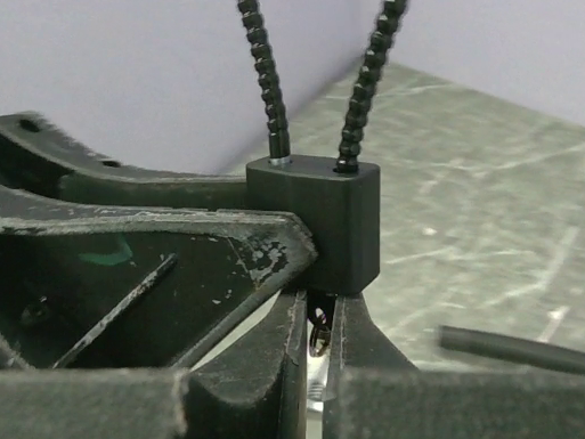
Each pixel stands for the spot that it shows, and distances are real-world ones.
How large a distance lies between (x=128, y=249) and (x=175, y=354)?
31 mm

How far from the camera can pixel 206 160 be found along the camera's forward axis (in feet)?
2.55

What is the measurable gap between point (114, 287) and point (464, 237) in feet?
1.69

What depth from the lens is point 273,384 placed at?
70 mm

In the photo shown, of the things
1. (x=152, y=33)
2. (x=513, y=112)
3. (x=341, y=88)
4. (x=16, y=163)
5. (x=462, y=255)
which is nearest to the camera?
(x=16, y=163)

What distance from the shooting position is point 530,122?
2.235ft

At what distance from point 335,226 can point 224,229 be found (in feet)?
0.09

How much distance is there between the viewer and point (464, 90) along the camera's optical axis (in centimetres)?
76.2

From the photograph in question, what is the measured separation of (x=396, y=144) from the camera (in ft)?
2.38

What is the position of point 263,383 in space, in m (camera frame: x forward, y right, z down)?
(0.073, -0.004, 0.024)

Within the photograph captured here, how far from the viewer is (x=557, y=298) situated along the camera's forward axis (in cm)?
50.6

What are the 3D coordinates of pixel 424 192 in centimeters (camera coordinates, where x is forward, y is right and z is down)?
(65.1, 17.8, -3.7)

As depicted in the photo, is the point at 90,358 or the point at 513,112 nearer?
the point at 90,358

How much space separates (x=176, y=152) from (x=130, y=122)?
85 millimetres

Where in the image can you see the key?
[317,339]

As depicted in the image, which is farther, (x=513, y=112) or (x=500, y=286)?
(x=513, y=112)

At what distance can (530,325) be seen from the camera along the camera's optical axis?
0.49 metres

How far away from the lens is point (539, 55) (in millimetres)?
644
